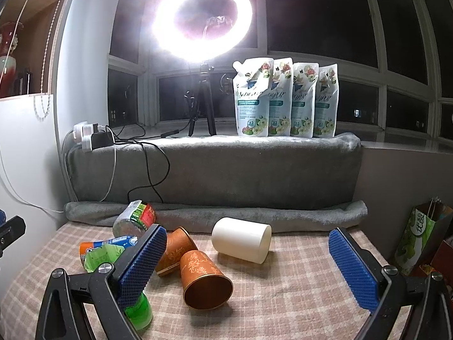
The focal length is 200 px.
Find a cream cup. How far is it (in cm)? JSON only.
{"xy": [241, 244], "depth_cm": 31.7}
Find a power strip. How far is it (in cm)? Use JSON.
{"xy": [87, 139], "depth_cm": 39.1}
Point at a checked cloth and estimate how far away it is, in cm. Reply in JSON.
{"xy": [277, 330], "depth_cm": 19.7}
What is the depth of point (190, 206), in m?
0.44
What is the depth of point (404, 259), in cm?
47.5
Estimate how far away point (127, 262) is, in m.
0.07
